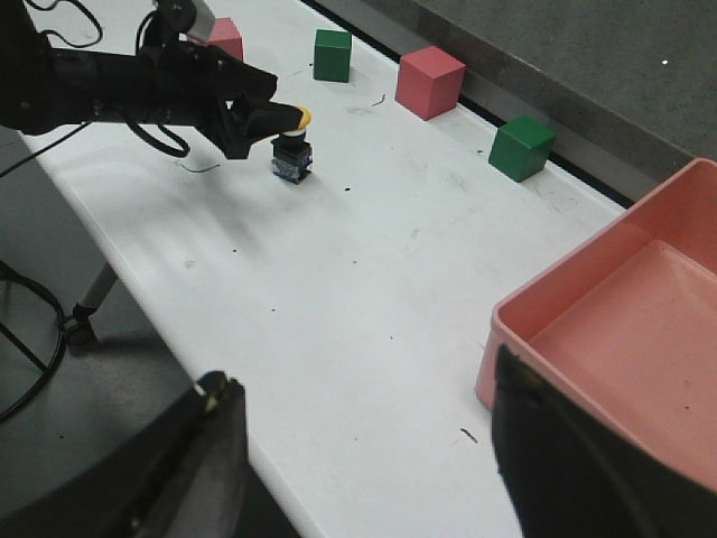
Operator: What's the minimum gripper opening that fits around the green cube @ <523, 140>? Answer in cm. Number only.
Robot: 6.6
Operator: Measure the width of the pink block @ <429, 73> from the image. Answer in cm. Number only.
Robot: 7.8
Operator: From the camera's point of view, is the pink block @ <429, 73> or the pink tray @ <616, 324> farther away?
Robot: pink block
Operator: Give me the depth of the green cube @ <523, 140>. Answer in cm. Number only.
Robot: 61.2
